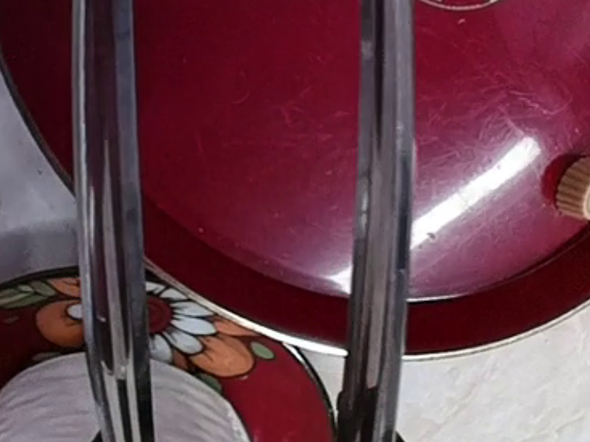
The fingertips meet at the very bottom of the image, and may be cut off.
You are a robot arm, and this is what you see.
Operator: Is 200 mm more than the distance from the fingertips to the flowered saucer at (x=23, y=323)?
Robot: yes
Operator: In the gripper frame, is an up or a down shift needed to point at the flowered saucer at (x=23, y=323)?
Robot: down
